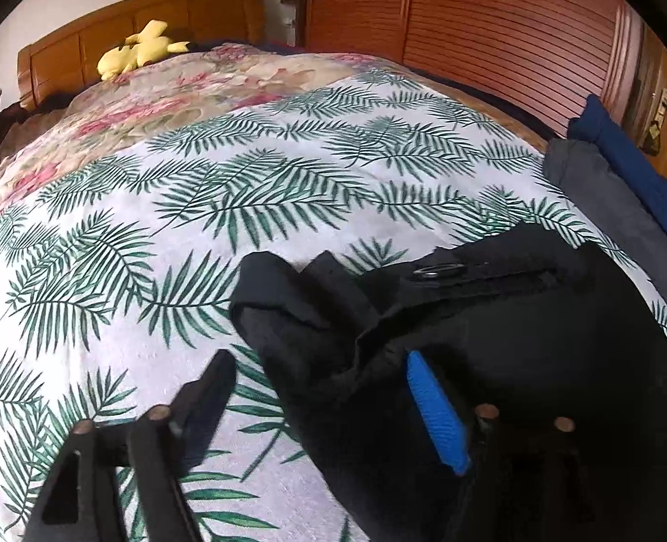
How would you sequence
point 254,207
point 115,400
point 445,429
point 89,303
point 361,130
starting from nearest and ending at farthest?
point 445,429
point 115,400
point 89,303
point 254,207
point 361,130

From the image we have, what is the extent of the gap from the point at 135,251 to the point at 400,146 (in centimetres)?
31.8

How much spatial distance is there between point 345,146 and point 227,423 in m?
0.32

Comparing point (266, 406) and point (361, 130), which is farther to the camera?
point (361, 130)

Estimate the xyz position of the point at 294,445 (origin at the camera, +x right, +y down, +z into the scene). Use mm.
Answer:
(-18, 80, 115)

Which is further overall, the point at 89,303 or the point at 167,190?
the point at 167,190

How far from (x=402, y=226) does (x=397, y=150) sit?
15.2 cm

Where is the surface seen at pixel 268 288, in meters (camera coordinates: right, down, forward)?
(-0.033, 0.009, 0.143)

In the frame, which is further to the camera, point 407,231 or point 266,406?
point 407,231

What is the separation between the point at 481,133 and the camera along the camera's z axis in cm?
36.3

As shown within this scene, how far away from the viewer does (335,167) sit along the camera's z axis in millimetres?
294

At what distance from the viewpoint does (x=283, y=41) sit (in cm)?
136.8

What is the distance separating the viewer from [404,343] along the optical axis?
0.384 ft

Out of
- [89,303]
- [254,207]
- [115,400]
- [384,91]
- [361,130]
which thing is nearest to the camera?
[115,400]

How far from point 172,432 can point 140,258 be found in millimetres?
177

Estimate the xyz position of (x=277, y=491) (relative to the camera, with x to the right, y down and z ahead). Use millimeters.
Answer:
(-24, 95, 97)

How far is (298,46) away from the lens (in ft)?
3.80

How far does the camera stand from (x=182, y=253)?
0.20 m

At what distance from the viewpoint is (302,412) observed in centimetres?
10.9

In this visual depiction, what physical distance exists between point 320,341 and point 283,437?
0.164ft

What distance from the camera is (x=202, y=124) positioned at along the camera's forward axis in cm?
39.0

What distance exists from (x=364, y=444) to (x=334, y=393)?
0.081 feet

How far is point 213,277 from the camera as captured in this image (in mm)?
181
